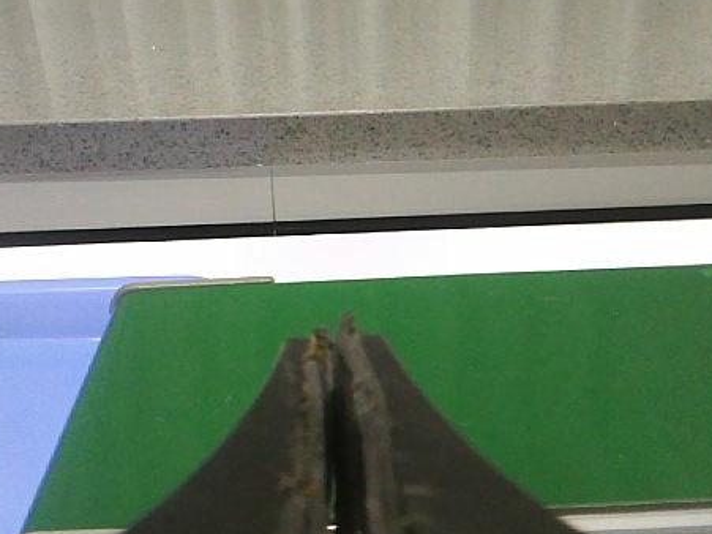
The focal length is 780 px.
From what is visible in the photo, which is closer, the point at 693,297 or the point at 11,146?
the point at 693,297

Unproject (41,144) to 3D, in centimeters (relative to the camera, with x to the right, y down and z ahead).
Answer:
(-20.8, -8.1, 50.6)

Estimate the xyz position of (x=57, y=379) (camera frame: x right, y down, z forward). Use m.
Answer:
(-0.155, 0.058, 0.406)

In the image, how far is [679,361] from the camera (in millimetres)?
322

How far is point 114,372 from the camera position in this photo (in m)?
0.313

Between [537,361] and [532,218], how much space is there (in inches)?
10.30

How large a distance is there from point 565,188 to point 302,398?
494 mm

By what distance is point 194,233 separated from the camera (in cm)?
55.1

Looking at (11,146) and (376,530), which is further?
(11,146)

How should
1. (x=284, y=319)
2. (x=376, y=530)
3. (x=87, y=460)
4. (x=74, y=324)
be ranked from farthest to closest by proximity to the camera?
(x=74, y=324), (x=284, y=319), (x=87, y=460), (x=376, y=530)

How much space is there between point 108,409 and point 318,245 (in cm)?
26.3

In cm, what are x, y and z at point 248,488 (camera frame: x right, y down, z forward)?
(-1.0, 2.0, 7.2)

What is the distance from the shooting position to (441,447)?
0.081 meters

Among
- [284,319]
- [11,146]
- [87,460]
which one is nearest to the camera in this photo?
[87,460]

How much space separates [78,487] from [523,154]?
375 millimetres

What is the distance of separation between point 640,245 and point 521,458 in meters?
0.302

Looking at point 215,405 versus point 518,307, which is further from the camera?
point 518,307

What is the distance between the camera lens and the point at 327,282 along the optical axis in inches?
14.71

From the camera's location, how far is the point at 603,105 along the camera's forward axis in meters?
0.519

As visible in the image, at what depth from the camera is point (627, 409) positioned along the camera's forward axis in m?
0.296

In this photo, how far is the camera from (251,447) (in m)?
0.080

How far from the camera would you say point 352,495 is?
0.313 ft

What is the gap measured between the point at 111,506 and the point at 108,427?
0.125 feet
